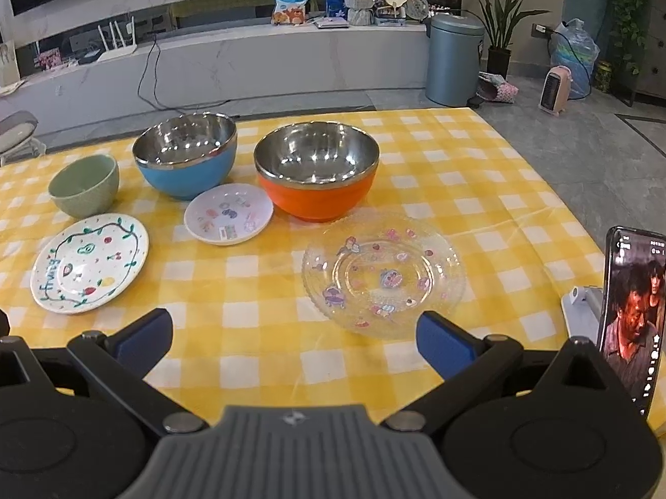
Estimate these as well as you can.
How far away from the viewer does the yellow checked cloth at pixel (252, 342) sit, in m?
0.280

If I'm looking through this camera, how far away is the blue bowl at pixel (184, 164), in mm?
361

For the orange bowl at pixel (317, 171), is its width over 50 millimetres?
yes

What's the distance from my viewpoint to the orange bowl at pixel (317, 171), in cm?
39.0

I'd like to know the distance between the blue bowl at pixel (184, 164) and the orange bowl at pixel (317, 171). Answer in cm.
13.5

